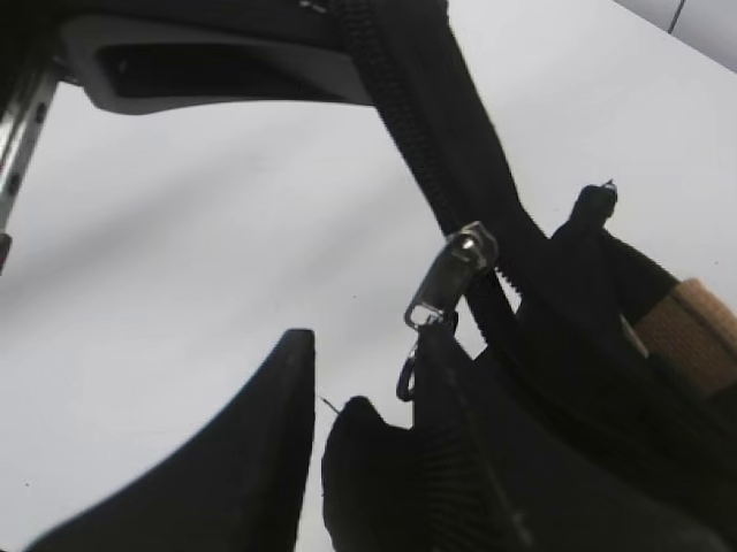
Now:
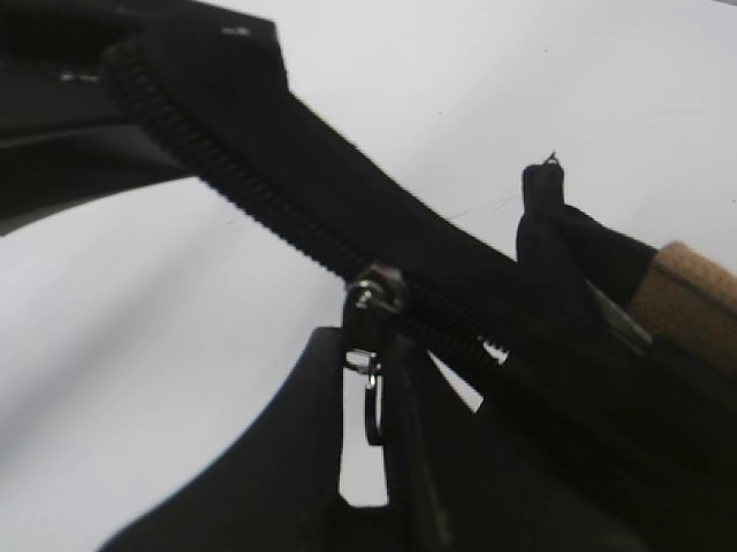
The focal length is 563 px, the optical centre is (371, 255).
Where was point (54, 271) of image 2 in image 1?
[60, 164]
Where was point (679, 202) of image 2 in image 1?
[667, 251]
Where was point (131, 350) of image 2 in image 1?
[124, 259]
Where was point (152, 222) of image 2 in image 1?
[169, 142]
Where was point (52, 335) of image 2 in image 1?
[46, 225]
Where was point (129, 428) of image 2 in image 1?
[108, 332]
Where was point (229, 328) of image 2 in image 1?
[226, 261]
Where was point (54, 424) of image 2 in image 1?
[32, 311]
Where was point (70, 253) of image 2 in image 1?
[80, 151]
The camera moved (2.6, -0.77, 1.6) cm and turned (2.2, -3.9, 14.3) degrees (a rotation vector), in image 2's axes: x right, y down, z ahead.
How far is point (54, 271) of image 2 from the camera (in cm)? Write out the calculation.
In image 1: (60, 164)
Lens distortion: small
Without the rotation = (60, 164) rotated by (-2.2, 3.9, -14.3) degrees = (99, 260)
Shift in x = 99 - 54 = 45 px
Pixels from centre = 99 - 371 = -272 px
Depth = (focal length * move right - pixels from centre * move ahead) / shift = (563 * 2.6 - (-272) * 1.6) / 45 = (1463.8 - (-435.2)) / 45 = 1899 / 45 = 42.2 cm
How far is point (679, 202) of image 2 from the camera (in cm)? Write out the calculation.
In image 1: (667, 251)
Lens distortion: small
Without the rotation = (667, 251) rotated by (-2.2, 3.9, -14.3) degrees = (709, 192)
Shift in x = 709 - 679 = 30 px
Pixels from centre = 709 - 371 = 338 px
Depth = (focal length * move right - pixels from centre * move ahead) / shift = (563 * 2.6 - 338 * 1.6) / 30 = (1463.8 - 540.8) / 30 = 923 / 30 = 30.8 cm
